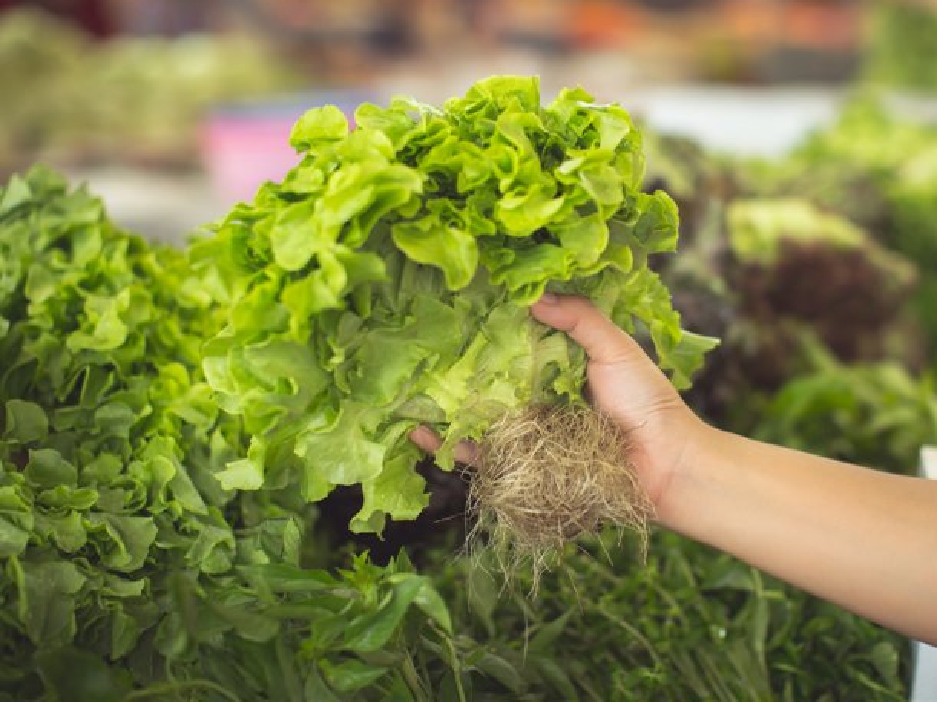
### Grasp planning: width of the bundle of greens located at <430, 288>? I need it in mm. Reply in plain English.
Around 252 mm, I'd say.

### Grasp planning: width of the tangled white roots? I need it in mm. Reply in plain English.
Around 87 mm, I'd say.

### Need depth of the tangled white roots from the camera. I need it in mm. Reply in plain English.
That's 706 mm.

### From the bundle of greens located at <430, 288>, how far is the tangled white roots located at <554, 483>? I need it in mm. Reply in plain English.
roughly 120 mm

